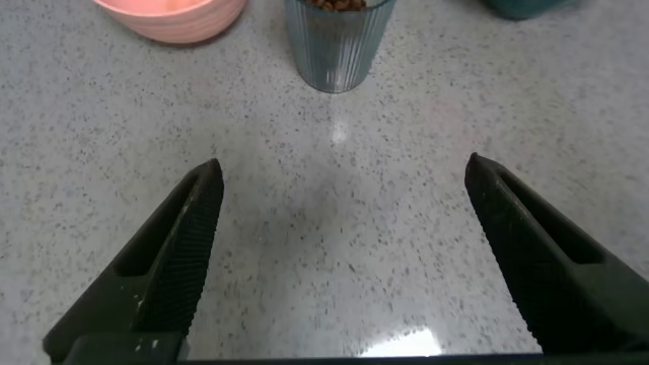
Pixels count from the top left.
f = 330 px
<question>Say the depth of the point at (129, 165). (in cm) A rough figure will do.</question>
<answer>Approx. 29 cm.</answer>
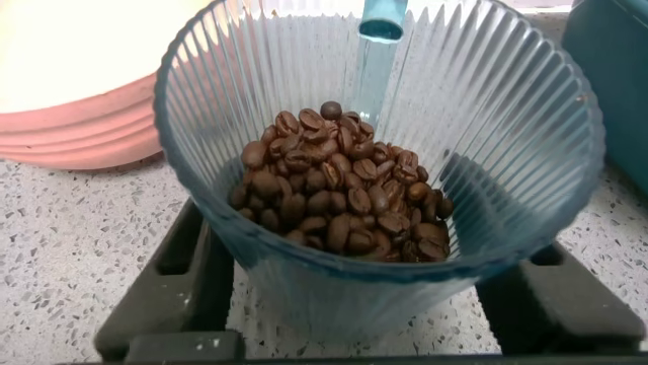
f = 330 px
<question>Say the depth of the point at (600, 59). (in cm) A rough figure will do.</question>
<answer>Approx. 16 cm.</answer>
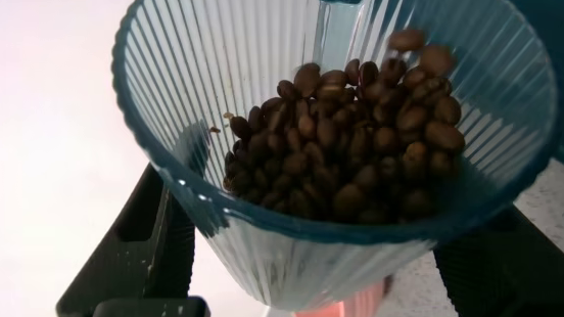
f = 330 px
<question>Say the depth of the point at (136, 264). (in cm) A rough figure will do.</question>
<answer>Approx. 7 cm.</answer>
